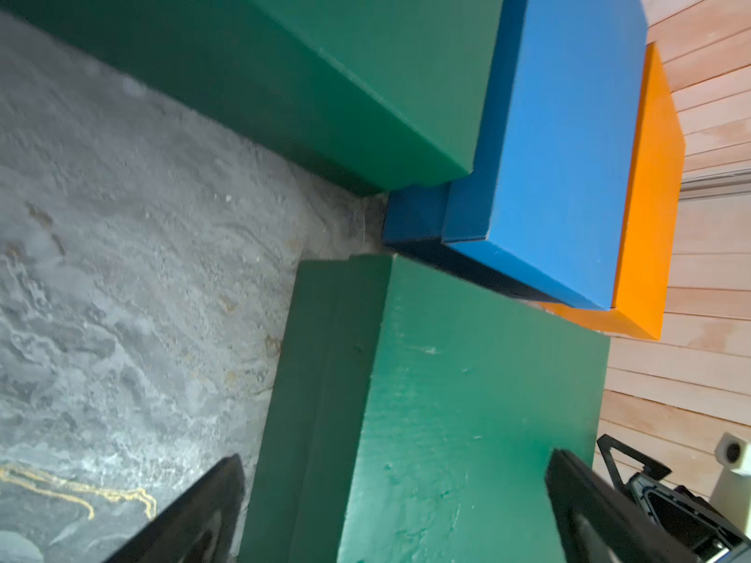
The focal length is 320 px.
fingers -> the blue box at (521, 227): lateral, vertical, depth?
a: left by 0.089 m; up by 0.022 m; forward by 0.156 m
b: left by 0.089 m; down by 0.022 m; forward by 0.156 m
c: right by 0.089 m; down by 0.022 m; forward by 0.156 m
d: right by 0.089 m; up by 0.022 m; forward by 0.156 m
d: right by 0.089 m; up by 0.022 m; forward by 0.156 m
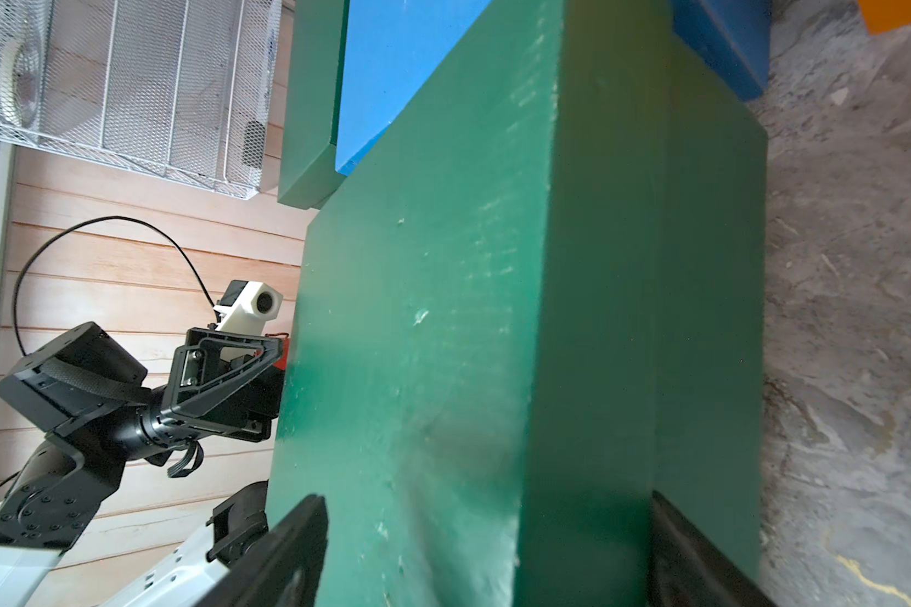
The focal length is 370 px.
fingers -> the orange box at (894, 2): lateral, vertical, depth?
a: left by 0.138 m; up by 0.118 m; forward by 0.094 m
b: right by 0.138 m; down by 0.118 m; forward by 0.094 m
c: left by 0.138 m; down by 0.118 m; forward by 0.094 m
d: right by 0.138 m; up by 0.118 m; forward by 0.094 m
d: right by 0.138 m; up by 0.118 m; forward by 0.094 m
